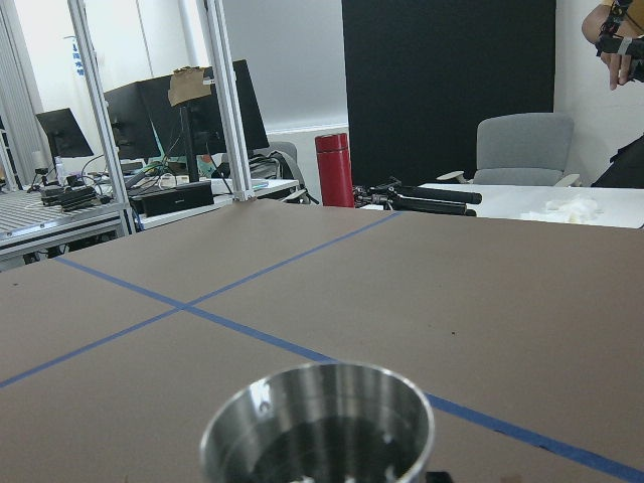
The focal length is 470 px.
[request] From where this photo was taken, how far away is the surface at x=485, y=436? Tell me briefly.
[reply] 25.2 cm, roughly.
[request] From where this photo was taken, how far away is the surface at x=362, y=289? Tell me briefly.
[reply] 46.6 cm, roughly.
[request] From where this photo was taken, how far away is the surface at x=632, y=438? Tell me briefly.
[reply] 23.7 cm, roughly.
[request] From where this photo was taken, how far away is the surface at x=474, y=432? Tell me briefly.
[reply] 25.5 cm, roughly.
[request] From where this photo was taken, how far away is the surface at x=422, y=276? Tell me briefly.
[reply] 48.1 cm, roughly.
[request] From where this photo was taken, how far away is the surface at x=222, y=428? Tell me briefly.
[reply] 17.7 cm, roughly.
[request] Along the viewing direction, how far away is the surface at x=447, y=141? Tell me briefly.
[reply] The surface at x=447, y=141 sits about 249.7 cm away.
[request] I want to know how far the surface at x=362, y=289 is from the surface at x=632, y=438. Tell me briefly.
[reply] I'd say 26.3 cm.
